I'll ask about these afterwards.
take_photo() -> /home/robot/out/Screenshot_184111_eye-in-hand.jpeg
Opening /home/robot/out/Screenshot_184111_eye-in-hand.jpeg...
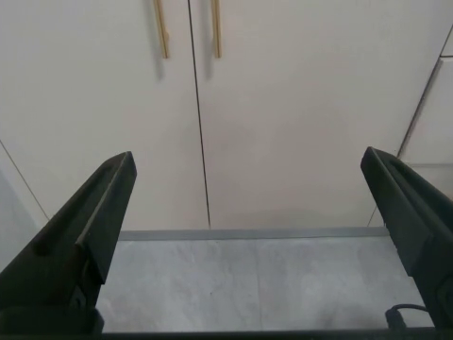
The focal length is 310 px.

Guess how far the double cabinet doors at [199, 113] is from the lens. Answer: 55.3 centimeters
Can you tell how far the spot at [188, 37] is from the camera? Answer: 46.6 centimeters
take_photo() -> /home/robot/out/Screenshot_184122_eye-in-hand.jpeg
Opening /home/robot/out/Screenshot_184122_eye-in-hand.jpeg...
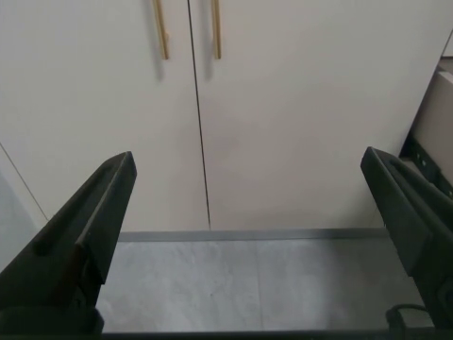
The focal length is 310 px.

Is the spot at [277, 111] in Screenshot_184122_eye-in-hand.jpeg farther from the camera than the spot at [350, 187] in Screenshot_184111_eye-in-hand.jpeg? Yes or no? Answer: no
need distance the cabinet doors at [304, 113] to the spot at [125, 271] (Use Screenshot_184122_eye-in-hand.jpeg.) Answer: 59.6 centimeters
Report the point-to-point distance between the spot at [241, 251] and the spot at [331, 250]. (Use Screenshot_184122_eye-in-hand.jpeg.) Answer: 24.4 centimeters
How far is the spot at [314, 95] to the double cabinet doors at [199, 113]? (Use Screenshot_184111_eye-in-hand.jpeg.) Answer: 20.3 centimeters
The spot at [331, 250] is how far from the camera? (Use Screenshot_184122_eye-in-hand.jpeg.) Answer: 83.1 centimeters
